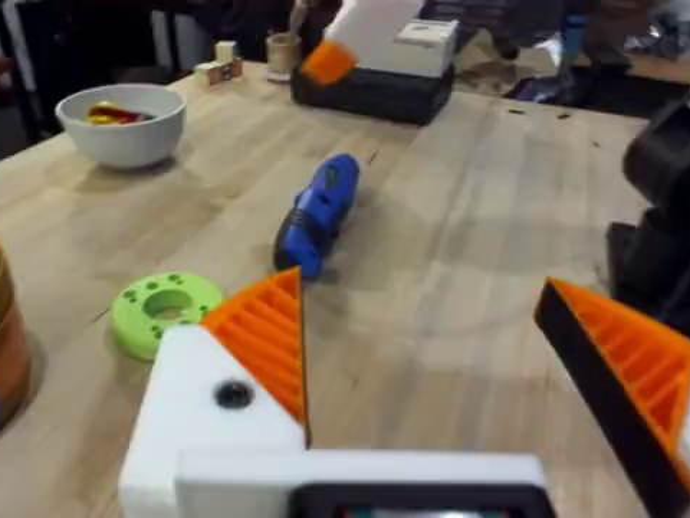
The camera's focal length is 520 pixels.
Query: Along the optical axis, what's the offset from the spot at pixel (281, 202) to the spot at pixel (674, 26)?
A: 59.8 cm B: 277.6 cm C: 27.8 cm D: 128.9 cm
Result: D
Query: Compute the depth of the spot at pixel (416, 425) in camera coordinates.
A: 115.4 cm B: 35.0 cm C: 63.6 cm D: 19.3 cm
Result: B
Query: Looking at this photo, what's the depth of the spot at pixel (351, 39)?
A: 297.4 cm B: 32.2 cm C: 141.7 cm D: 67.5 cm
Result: B
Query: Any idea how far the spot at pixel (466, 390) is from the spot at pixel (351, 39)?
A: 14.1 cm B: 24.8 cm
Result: B
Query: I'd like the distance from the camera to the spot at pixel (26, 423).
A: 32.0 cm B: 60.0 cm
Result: A
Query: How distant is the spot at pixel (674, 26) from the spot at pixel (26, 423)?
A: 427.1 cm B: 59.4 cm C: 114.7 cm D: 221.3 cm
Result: D
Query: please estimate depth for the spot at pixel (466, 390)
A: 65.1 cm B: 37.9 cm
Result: B
